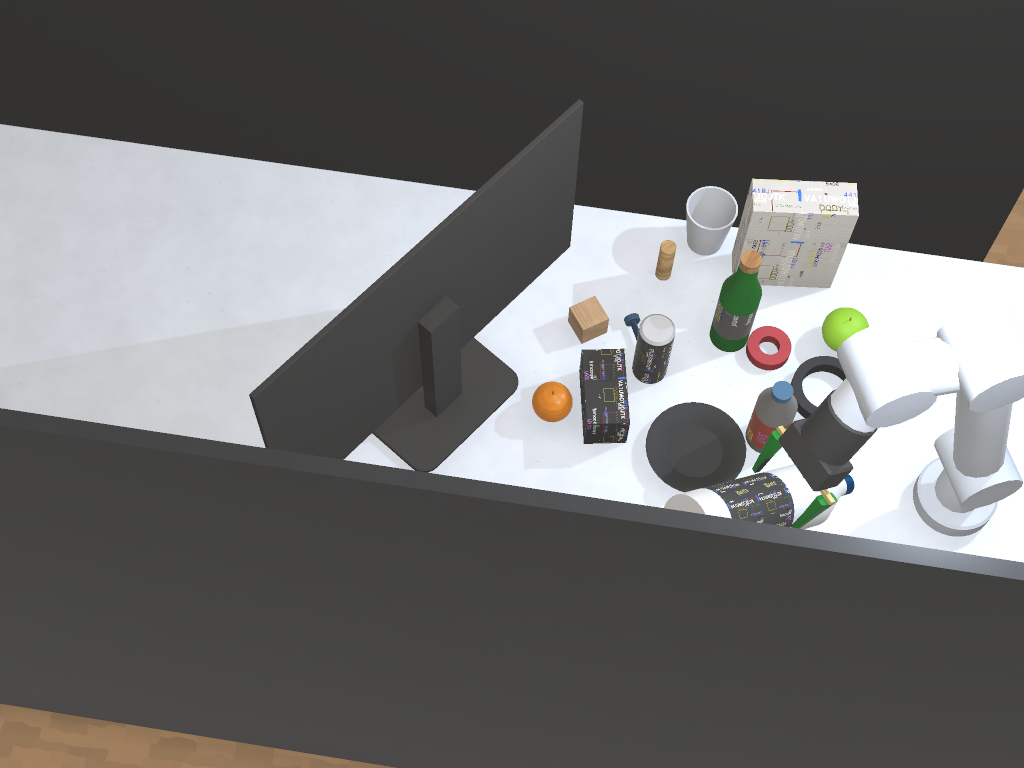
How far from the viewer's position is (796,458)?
2.00 metres

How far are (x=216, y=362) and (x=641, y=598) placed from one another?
851 mm

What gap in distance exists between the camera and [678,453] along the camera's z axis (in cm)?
233.2

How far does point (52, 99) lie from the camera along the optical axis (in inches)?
117.77

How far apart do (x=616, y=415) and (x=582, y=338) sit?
0.556ft

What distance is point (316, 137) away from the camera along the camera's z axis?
2966mm

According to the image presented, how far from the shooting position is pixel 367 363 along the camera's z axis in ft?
6.80

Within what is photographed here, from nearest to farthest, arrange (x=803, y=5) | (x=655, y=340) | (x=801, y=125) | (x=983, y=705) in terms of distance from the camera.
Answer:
(x=983, y=705), (x=655, y=340), (x=803, y=5), (x=801, y=125)

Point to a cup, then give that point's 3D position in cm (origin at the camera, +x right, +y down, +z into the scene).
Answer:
(709,219), at (31.5, -26.3, 249.4)

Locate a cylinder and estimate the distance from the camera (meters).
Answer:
(665, 260), 2.410 meters

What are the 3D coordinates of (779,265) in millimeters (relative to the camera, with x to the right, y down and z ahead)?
(412, -183, 2409)

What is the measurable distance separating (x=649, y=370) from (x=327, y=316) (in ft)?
1.67

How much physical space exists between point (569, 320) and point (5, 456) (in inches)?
37.17

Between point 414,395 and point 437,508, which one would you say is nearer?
point 437,508

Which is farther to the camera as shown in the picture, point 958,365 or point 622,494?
point 622,494

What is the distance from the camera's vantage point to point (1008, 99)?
8.380 ft

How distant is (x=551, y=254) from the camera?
7.726ft

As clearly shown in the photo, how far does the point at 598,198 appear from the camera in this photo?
300.2 cm

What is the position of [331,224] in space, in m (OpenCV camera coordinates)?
(-0.289, -0.256, 2.504)
